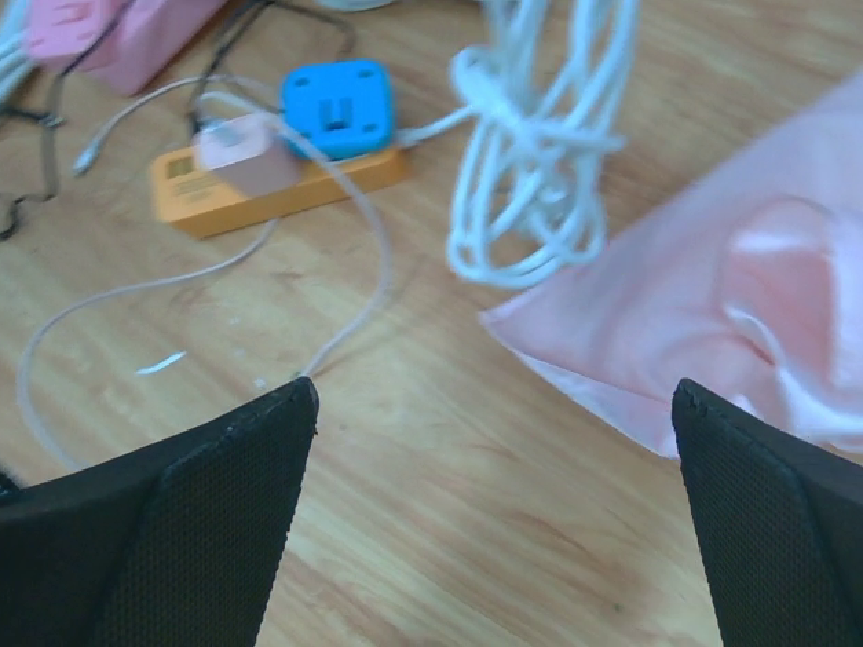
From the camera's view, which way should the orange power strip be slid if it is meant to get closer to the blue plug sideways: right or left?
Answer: Right
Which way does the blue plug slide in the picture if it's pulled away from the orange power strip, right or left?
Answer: Right
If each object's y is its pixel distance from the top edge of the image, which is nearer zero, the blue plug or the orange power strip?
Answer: The blue plug
